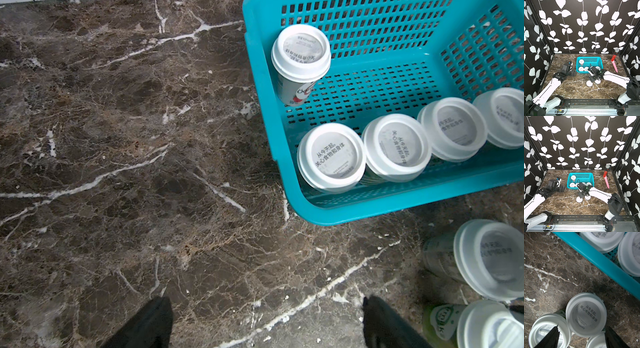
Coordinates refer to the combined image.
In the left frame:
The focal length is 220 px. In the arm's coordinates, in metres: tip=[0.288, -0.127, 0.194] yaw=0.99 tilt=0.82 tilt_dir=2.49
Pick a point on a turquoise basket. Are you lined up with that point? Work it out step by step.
Turquoise basket: at (385, 207)
Where the gripper would land, going straight down: (257, 280)
Gap right in the image ≈ 0.106 m
Gap up in the image ≈ 0.059 m
Image right, in the arm's axes = (cos(yaw), sin(yaw)) = (cos(0.99), sin(0.99)) = (0.549, 0.836)
Image up, in the arm's axes = (-sin(yaw), cos(yaw)) = (-0.836, 0.549)
Move = gap right × image right + gap up × image up = 0.106 × (0.549, 0.836) + 0.059 × (-0.836, 0.549) = (0.009, 0.121) m
Target = tip + move = (0.288, -0.127) + (0.009, 0.121) = (0.297, -0.006) m
Distance to move = √(0.009² + 0.121²) = 0.121 m
Lined up (within 0.02 m)? 0.121 ≥ 0.02, so no
